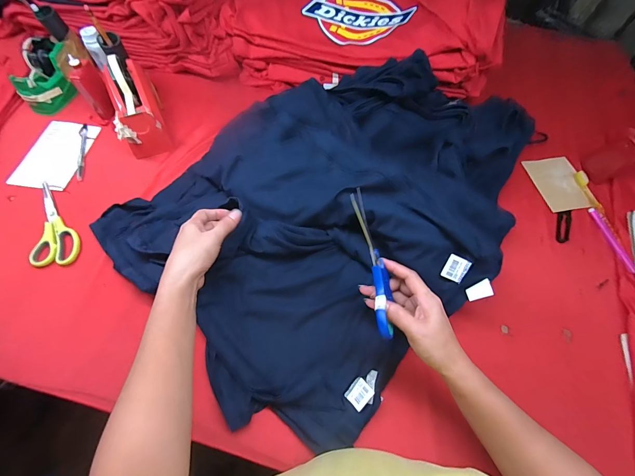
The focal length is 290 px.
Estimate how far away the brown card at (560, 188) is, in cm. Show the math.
Edge pixels: (521, 162), (590, 206)
Actual span parallel to the image plane ≈ 16.9 cm
Apparent span = √((590 − 521)² + (206 − 162)²) = 82 px
Depth = focal length × actual span / apparent span = 290 × 16.9 / 82 = 59.8 cm
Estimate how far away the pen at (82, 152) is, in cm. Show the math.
Edge pixels: (84, 124), (79, 181)
Actual span parallel to the image plane ≈ 11.5 cm
Apparent span = √((84 − 79)² + (181 − 124)²) = 57 px
Depth = focal length × actual span / apparent span = 290 × 11.5 / 57 = 58.5 cm
